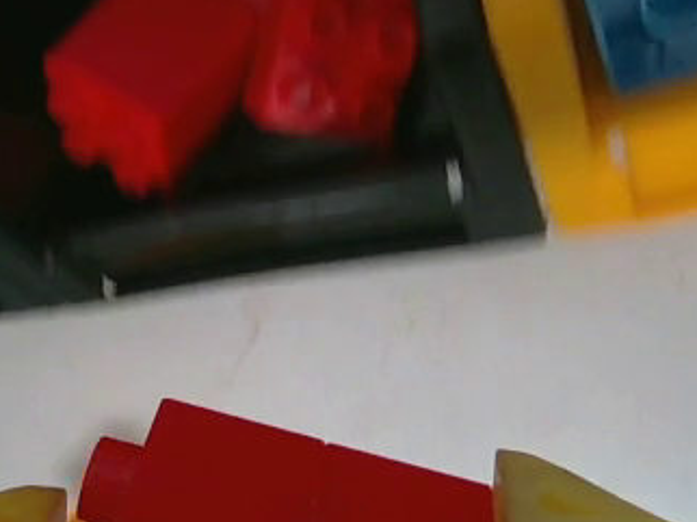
### Estimate how far from the lens the spot at pixel (x=481, y=144) is. (Unit: mm)
Roughly 151 millimeters.

### Estimate the distance from the camera to the spot at pixel (x=693, y=5). (Unit: mm)
Its depth is about 167 millimeters.

### How much more distant than the spot at pixel (x=154, y=120) is the spot at pixel (x=247, y=163), in mm?
Just about 43 millimeters.

### Where along the depth axis is the spot at pixel (x=79, y=204), counting from the camera, in mm?
Depth: 205 millimeters.

### Find the distance between the spot at pixel (x=589, y=421) and the camera. (Unit: mm)
The depth is 216 millimeters.

### distance from camera to the spot at pixel (x=133, y=213), in mm?
That's 192 millimeters.

